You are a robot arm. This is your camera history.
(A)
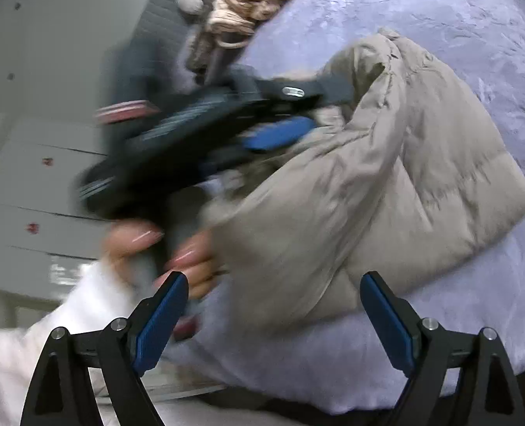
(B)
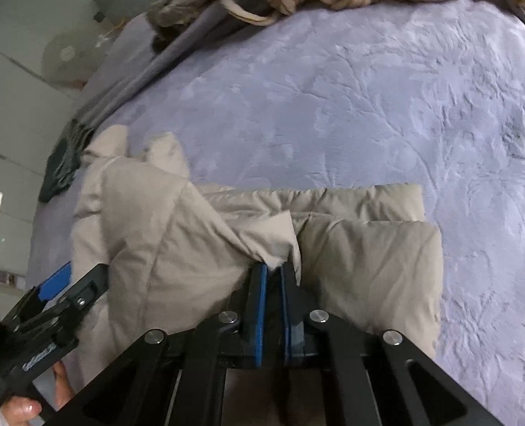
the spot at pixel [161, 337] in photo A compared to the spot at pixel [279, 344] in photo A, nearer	the spot at pixel [161, 337] in photo A
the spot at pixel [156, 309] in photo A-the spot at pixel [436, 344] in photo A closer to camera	the spot at pixel [436, 344] in photo A
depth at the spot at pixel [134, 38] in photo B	640 millimeters
